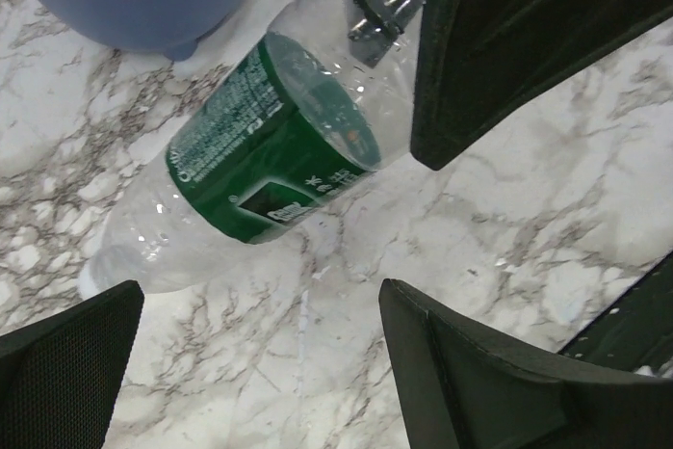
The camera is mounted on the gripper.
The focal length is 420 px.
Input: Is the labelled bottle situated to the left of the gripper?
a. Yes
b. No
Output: b
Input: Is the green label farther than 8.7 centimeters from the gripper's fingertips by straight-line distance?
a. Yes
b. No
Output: b
